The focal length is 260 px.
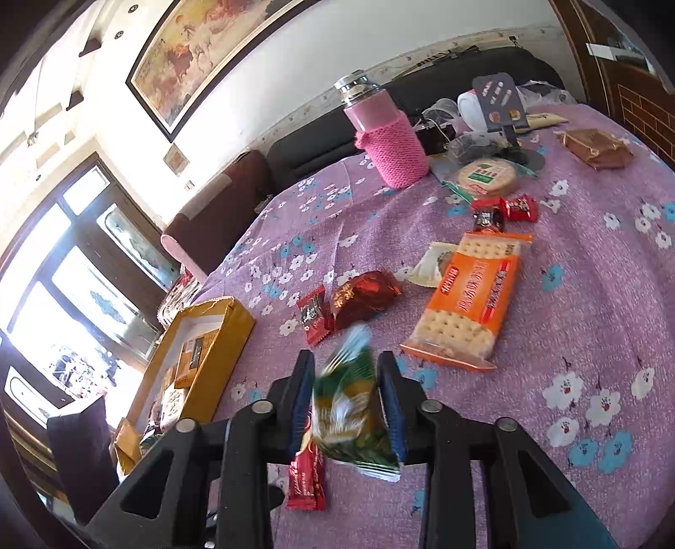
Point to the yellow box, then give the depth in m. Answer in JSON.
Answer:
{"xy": [236, 333], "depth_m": 0.306}

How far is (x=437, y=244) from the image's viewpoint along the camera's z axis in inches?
9.23

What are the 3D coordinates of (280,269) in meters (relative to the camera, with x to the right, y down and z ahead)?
(-0.098, -0.033, 0.388)

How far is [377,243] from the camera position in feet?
0.95

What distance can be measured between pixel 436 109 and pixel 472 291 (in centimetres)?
37.4

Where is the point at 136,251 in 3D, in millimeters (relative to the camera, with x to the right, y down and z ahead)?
(-2605, -497, 2466)

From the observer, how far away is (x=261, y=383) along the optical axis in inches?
10.00

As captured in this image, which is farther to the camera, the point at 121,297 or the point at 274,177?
the point at 121,297

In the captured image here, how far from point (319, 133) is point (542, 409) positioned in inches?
63.50

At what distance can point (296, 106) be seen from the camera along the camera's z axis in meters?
1.41

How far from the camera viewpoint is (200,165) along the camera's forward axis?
1.96m

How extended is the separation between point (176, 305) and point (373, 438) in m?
2.45

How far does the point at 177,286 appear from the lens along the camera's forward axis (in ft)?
7.68

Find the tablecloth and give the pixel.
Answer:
(570, 321)

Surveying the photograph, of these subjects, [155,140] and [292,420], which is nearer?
[292,420]

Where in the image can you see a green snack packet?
[350, 413]

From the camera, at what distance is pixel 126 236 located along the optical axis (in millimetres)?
2345

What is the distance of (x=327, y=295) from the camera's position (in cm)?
28.5

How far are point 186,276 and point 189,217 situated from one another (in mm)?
1276

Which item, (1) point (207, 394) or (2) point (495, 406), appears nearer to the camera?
(2) point (495, 406)
